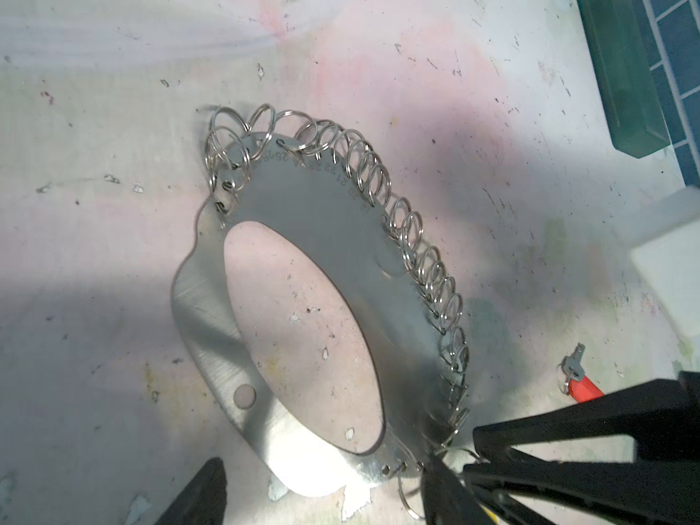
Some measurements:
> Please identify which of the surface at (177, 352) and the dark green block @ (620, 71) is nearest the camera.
The surface at (177, 352)
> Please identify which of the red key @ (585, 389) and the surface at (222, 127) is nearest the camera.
The surface at (222, 127)
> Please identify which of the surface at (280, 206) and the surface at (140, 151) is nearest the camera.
The surface at (140, 151)
